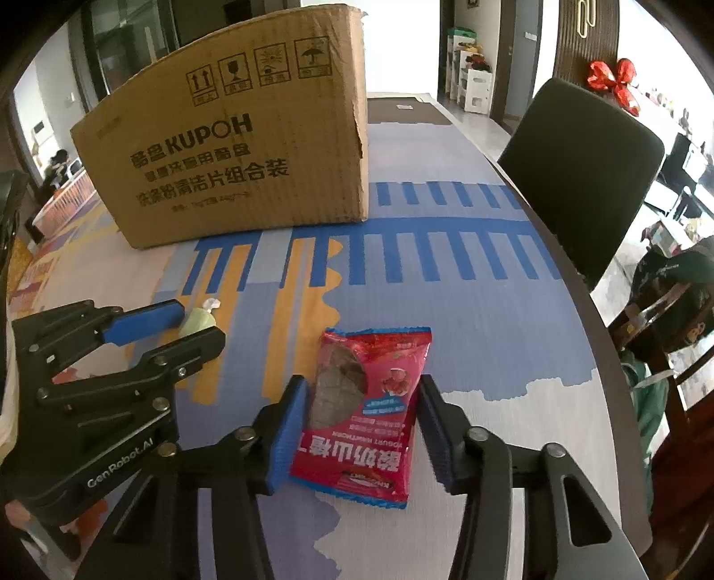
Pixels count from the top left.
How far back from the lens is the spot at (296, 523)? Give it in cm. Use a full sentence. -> The spot at (296, 523) sits 9.2 centimeters from the camera.
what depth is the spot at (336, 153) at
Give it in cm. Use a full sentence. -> From where the picture was taken, the spot at (336, 153) is about 14.2 centimeters away.
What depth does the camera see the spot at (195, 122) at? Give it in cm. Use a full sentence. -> As far as I can tell, the spot at (195, 122) is 11.3 centimeters from the camera.
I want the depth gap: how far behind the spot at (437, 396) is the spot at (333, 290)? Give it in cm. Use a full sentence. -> From the viewpoint, the spot at (333, 290) is farther than the spot at (437, 396) by approximately 6.3 centimeters.
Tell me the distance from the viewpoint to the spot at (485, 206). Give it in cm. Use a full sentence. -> The spot at (485, 206) is at a depth of 20.3 centimeters.
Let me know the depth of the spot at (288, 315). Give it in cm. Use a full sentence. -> From where the picture was taken, the spot at (288, 315) is about 15.4 centimeters away.
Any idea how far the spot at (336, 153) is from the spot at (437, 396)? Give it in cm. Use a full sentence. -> The distance separating the spot at (336, 153) and the spot at (437, 396) is roughly 13.8 centimeters.
